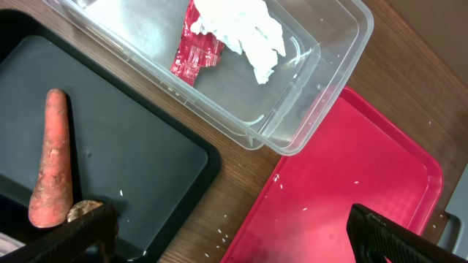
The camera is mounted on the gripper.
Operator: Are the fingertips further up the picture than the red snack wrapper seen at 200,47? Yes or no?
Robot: No
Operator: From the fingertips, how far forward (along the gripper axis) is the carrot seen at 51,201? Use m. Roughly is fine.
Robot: Roughly 0.11 m
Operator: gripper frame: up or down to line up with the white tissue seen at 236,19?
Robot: Up
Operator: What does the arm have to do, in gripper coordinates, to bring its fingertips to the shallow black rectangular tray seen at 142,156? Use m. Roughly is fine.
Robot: 0.11 m to the left, then 0.08 m down, then 0.18 m forward
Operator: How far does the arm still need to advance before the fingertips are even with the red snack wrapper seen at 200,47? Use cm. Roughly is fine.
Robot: Roughly 23 cm
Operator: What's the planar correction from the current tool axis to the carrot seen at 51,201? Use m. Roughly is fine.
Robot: 0.19 m to the left, then 0.10 m down
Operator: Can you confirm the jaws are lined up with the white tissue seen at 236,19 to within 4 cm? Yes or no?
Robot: No
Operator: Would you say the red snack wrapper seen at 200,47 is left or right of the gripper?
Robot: Left
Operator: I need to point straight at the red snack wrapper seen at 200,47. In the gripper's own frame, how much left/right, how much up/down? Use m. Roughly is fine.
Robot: 0.04 m to the left, then 0.04 m up
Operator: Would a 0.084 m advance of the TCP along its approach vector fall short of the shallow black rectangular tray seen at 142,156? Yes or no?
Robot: Yes
